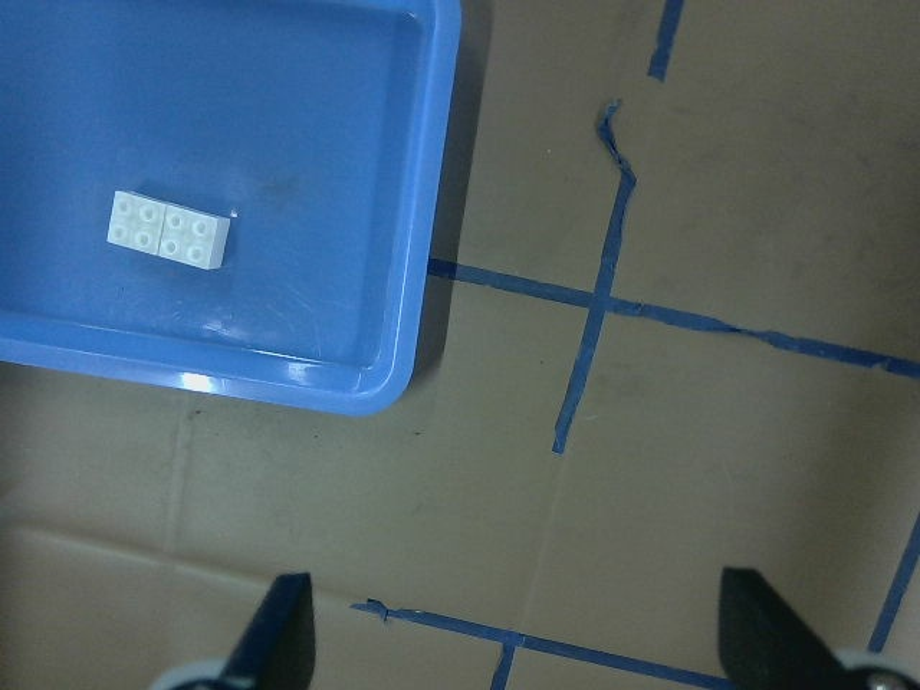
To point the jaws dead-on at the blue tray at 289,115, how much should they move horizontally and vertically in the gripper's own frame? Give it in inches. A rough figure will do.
5 to the left / 7 up
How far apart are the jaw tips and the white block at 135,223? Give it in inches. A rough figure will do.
14
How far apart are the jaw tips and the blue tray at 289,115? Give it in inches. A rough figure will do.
13
